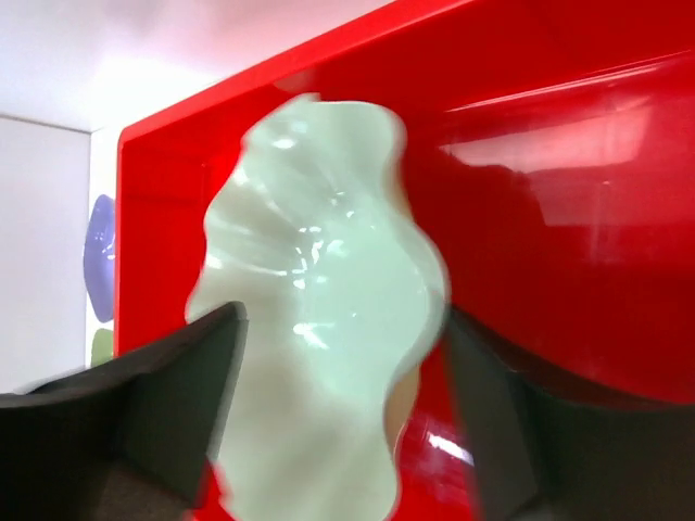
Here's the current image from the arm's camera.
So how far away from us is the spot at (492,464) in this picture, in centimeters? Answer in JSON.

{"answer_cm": 9.9}

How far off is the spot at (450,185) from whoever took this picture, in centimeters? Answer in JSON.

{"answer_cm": 23.1}

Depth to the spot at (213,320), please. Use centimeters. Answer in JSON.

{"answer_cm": 12.4}

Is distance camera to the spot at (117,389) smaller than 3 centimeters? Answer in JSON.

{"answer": false}

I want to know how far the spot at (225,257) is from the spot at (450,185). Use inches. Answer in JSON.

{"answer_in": 5.3}

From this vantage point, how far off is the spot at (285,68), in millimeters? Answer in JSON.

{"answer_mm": 213}

